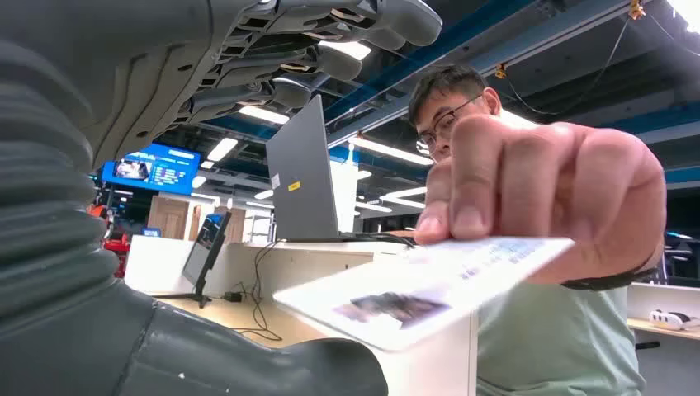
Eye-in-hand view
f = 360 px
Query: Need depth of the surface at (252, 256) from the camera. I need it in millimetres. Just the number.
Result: 1400
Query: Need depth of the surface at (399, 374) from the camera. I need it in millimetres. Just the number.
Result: 472
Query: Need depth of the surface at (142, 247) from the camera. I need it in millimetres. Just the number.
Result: 1272
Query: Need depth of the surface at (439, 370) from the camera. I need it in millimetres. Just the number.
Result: 501
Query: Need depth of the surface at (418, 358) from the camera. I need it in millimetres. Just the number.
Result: 487
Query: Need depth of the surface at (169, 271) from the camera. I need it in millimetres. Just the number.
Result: 1300
